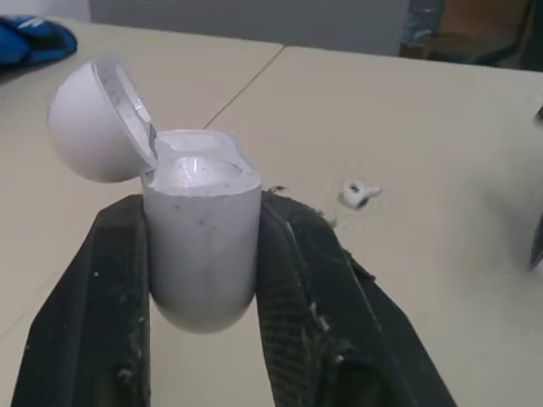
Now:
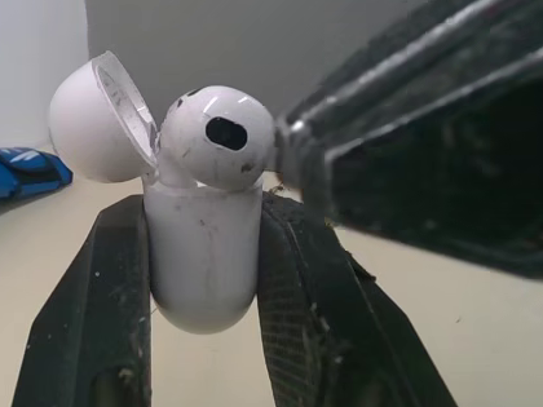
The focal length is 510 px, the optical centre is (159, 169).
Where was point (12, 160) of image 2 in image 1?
[20, 26]
